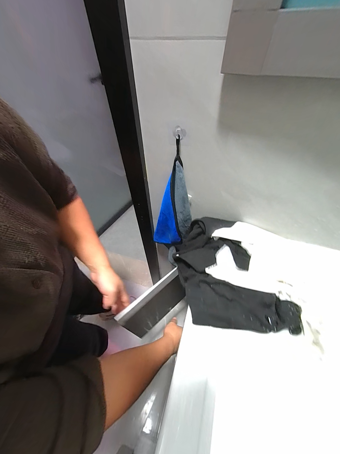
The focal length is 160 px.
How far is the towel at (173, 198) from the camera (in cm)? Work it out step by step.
Edge pixels: (180, 135), (155, 242)
True size ≈ 30.8 cm
Size in the image = √((180 − 155)² + (242 − 135)²) = 110 px
Distance from the camera = focal length × true size / size in the image = 160 × 30.8 / 110 = 44.8 cm
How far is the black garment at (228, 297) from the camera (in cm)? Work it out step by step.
Edge pixels: (203, 218), (297, 335)
True size ≈ 35.6 cm
Size in the image = √((297 − 203)² + (335 − 218)²) = 150 px
Distance from the camera = focal length × true size / size in the image = 160 × 35.6 / 150 = 38.0 cm
